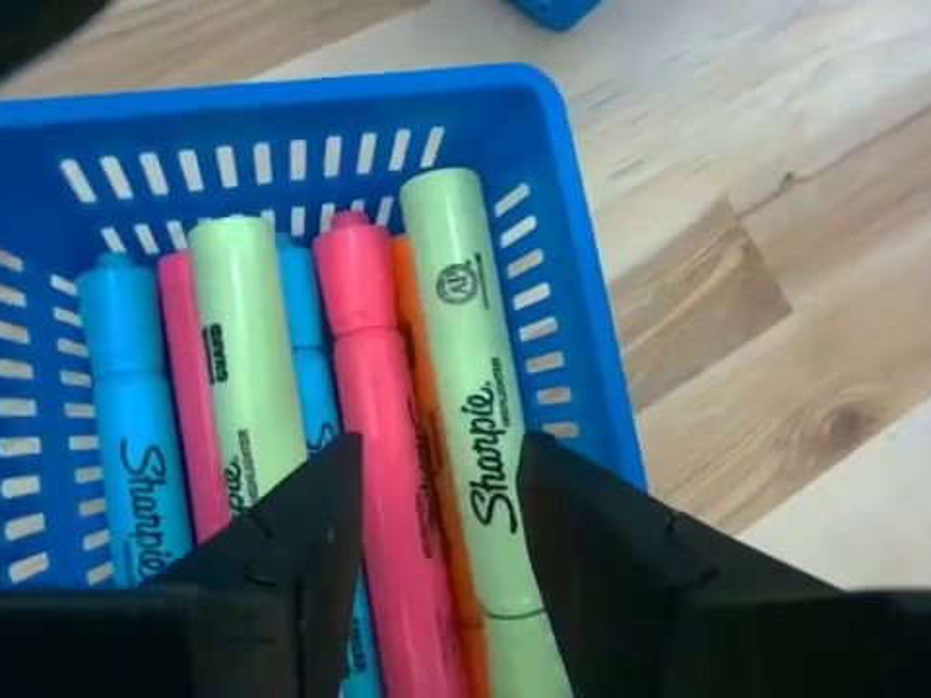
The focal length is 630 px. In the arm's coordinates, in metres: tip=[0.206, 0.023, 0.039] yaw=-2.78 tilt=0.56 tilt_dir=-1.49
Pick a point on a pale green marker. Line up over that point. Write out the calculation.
Pale green marker: pixel (443, 194)
Going straight down, the gripper lands at: (421, 466)
Offset right in the picture ≈ 0.002 m
Offset up in the picture ≈ 0.053 m
Picture right, in the arm's axes = (cos(yaw), sin(yaw)) = (cos(-2.78), sin(-2.78)) = (-0.935, -0.354)
Picture up, in the arm's axes = (-sin(yaw), cos(yaw)) = (0.354, -0.935)
Move = offset right · picture right + offset up · picture up = 0.002 · (-0.935, -0.354) + 0.053 · (0.354, -0.935) = (0.017, -0.050) m
New position = tip + move = (0.206, 0.023) + (0.017, -0.050) = (0.223, -0.027) m
Length of the move = √(0.017² + (-0.050)²) = 0.053 m
Already lined up (within 0.02 m)? 0.053 ≥ 0.02, so no
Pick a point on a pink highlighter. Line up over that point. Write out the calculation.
Pink highlighter: pixel (408, 578)
Going straight down, the gripper lands at: (421, 466)
Offset right in the picture ≈ -0.003 m
Offset up in the picture ≈ -0.022 m
Picture right, in the arm's axes = (cos(yaw), sin(yaw)) = (cos(-2.78), sin(-2.78)) = (-0.935, -0.354)
Picture up, in the arm's axes = (-sin(yaw), cos(yaw)) = (0.354, -0.935)
Move = offset right · picture right + offset up · picture up = -0.003 · (-0.935, -0.354) + (-0.022) · (0.354, -0.935) = (-0.005, 0.022) m
New position = tip + move = (0.206, 0.023) + (-0.005, 0.022) = (0.201, 0.045) m
Length of the move = √((-0.005)² + 0.022²) = 0.023 m
Already lined up (within 0.02 m)? 0.023 ≥ 0.02, so no
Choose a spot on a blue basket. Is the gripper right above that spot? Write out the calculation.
Blue basket: pixel (49, 181)
Going straight down, the gripper lands at: (421, 466)
Offset right in the picture ≈ -0.073 m
Offset up in the picture ≈ 0.052 m
Picture right, in the arm's axes = (cos(yaw), sin(yaw)) = (cos(-2.78), sin(-2.78)) = (-0.935, -0.354)
Picture up, in the arm's axes = (-sin(yaw), cos(yaw)) = (0.354, -0.935)
Move = offset right · picture right + offset up · picture up = -0.073 · (-0.935, -0.354) + 0.052 · (0.354, -0.935) = (0.087, -0.023) m
New position = tip + move = (0.206, 0.023) + (0.087, -0.023) = (0.293, 0.000) m
Length of the move = √(0.087² + (-0.023)²) = 0.090 m
Lined up (within 0.02 m)? 0.090 ≥ 0.02, so no
